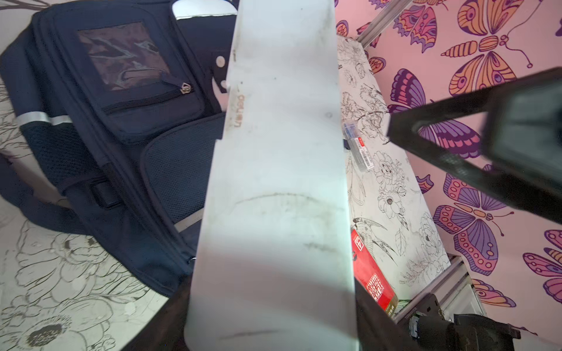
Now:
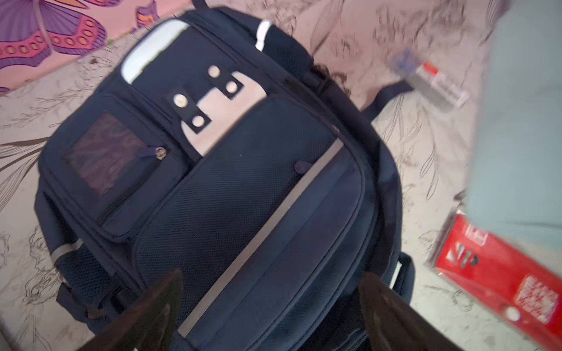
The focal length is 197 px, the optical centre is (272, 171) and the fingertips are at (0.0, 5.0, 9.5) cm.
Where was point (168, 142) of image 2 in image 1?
[194, 84]
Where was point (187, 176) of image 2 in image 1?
[206, 118]
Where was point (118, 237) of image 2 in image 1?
[125, 133]
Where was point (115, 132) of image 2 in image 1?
[144, 46]
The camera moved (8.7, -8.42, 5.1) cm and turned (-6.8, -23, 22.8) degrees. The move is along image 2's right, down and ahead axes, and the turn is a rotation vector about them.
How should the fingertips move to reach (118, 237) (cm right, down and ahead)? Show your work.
In image 1: (125, 133)
Lens distortion: small
Without the rotation = (125, 133) rotated by (6.8, 23, -22.8) degrees = (215, 154)
Parallax in x = 215 - 118 = 97 px
Pixels from centre = 215 - 272 = -57 px
Depth = (focal length * move right - pixels from centre * move ahead) / parallax = (197 * 8.7 - (-57) * 5.1) / 97 = (1713.9 - (-290.7)) / 97 = 2004.6 / 97 = 20.7 cm
Right of the camera: about -16.2 cm
Down from the camera: about 6.5 cm
Offset = (right, down, depth) - fingertips = (-16.2, 6.5, 20.7) - (0.0, 5.0, 9.5) = (-16.2, 1.5, 11.2) cm
Is that point where the fingertips would close? no
